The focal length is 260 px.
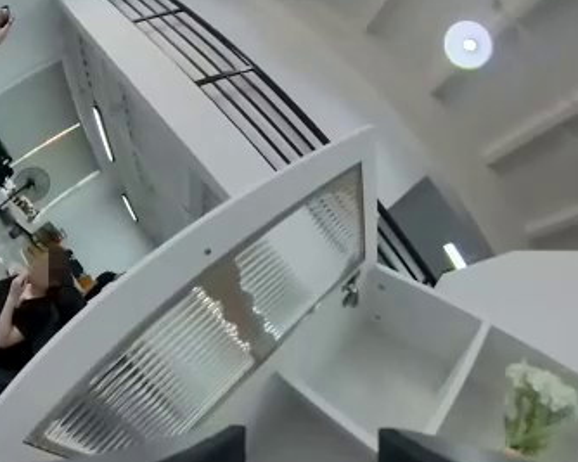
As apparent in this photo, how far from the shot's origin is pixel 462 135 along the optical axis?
3957mm

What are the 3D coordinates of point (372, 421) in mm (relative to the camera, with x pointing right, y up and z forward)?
(193, -433, 477)

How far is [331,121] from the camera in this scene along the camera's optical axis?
10.190ft

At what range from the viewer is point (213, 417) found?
33.8cm

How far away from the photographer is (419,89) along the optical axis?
397.9 cm

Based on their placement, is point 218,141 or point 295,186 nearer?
point 295,186

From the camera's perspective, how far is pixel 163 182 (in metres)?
3.594

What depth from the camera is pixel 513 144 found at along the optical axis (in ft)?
11.358

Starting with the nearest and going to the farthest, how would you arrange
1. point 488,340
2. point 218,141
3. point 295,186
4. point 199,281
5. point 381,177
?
point 199,281
point 295,186
point 488,340
point 218,141
point 381,177

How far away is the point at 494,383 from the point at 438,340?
16.8 cm

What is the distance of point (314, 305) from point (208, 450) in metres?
0.396

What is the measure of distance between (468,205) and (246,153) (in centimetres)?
304.6

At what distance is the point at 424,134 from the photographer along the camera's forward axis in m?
3.511

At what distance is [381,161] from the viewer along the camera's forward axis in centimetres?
320.6

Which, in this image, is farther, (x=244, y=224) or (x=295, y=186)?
(x=295, y=186)

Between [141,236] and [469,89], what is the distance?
750.0 cm

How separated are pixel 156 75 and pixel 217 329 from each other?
277.8 cm

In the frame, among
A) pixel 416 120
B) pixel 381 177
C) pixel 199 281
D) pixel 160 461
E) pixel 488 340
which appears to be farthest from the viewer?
pixel 416 120

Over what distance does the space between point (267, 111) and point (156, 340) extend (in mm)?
2866

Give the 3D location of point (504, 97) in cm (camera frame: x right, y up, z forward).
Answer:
(320.3, 227.2, 326.6)

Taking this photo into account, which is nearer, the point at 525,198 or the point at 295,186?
the point at 295,186

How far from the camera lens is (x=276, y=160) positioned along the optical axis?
2539 millimetres

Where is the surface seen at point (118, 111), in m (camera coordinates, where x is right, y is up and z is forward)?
(-2.408, 1.797, 3.447)
